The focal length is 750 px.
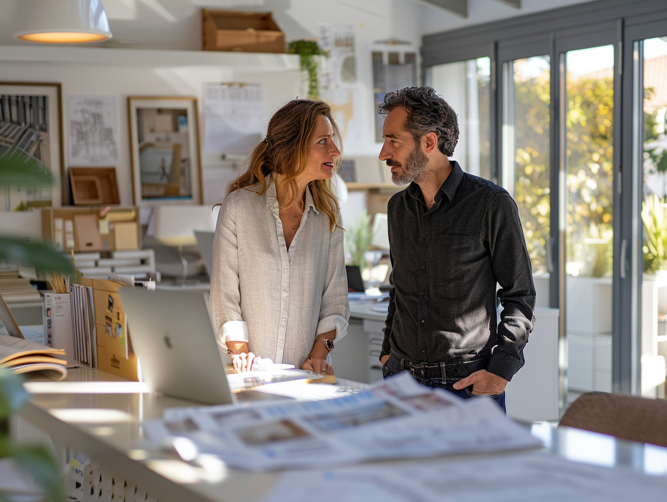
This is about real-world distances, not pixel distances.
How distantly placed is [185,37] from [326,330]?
408cm

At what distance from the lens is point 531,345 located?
3.68m

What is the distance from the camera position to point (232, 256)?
2191 millimetres

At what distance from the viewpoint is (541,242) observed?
5332 mm

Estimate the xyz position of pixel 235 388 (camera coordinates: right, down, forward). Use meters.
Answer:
(-0.23, 0.31, 1.72)

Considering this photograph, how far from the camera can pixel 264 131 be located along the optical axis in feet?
8.14

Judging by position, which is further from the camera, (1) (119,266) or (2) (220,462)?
(1) (119,266)

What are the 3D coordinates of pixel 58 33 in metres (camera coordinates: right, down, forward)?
(-1.32, -1.04, 3.58)

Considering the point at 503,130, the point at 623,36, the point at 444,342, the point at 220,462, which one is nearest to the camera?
the point at 220,462

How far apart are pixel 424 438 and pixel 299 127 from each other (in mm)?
1354

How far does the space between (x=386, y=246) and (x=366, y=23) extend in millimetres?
1944

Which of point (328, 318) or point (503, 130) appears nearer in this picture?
point (328, 318)

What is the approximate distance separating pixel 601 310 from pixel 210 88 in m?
3.26

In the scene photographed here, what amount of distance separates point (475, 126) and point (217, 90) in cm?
204

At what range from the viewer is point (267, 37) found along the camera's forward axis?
18.4 feet

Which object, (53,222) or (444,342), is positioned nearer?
(444,342)

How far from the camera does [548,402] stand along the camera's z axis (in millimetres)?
3727

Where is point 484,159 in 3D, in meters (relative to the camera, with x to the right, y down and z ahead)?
(1.18, -0.72, 5.87)

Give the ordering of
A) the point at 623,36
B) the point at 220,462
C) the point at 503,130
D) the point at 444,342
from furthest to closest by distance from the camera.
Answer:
the point at 503,130
the point at 623,36
the point at 444,342
the point at 220,462

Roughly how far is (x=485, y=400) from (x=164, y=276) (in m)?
4.63

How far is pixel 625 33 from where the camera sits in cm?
471

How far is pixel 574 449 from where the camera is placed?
1146 millimetres

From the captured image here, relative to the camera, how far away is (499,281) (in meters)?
2.15
